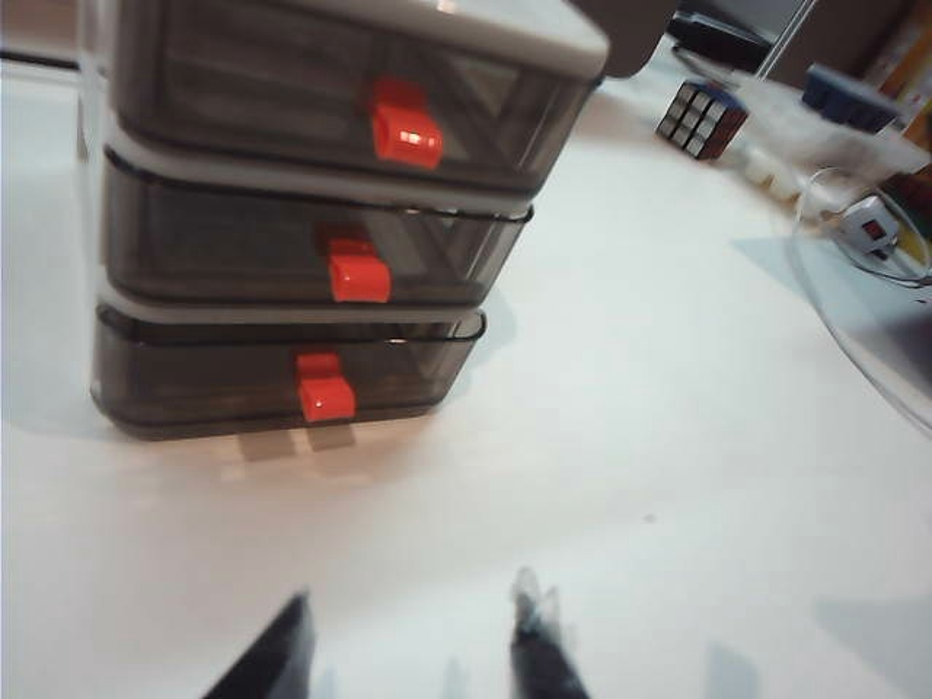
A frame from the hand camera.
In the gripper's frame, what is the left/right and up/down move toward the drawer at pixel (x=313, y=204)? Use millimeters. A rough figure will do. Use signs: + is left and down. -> (+40, -23)
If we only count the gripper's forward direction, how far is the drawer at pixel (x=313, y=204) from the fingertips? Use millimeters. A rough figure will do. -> 125
